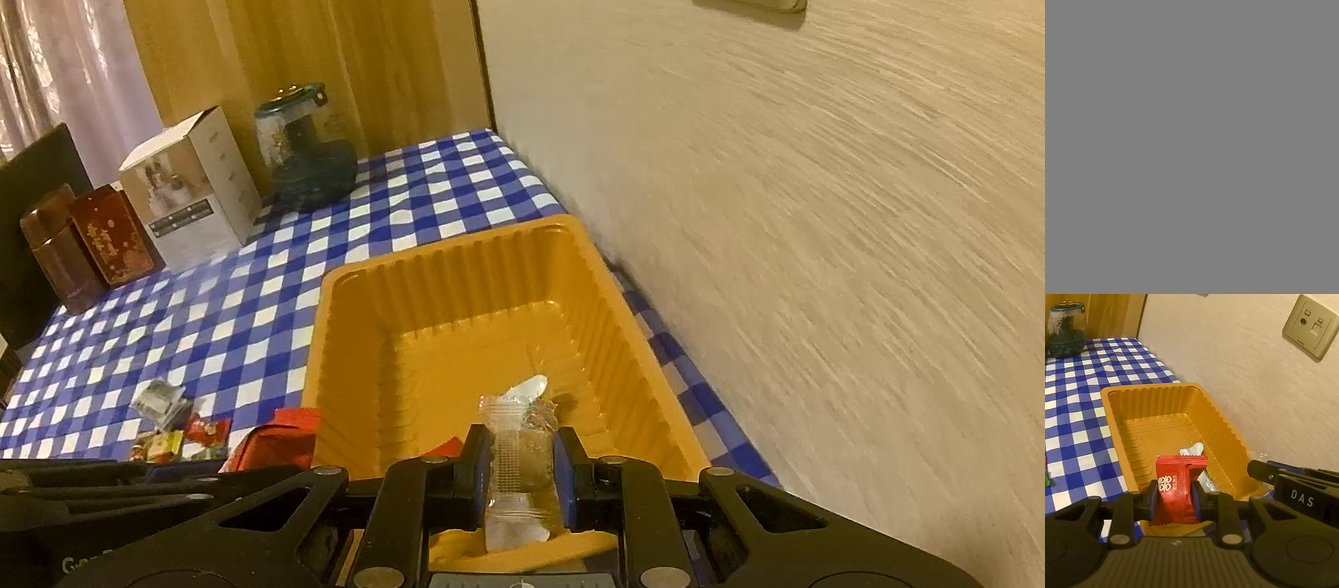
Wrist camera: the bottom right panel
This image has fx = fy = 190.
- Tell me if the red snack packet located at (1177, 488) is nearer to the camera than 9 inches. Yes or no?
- Yes
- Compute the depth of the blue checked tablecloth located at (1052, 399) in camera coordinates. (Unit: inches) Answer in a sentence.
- The range from the camera to the blue checked tablecloth located at (1052, 399) is 13 inches.
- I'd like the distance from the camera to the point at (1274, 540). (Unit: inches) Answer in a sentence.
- Seen from the camera, the point at (1274, 540) lies at a depth of 2 inches.
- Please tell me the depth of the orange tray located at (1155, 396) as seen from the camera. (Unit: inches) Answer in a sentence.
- Relative to the camera, the orange tray located at (1155, 396) sits at a depth of 15 inches.
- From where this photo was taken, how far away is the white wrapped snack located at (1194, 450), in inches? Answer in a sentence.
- The camera is separated from the white wrapped snack located at (1194, 450) by 13 inches.
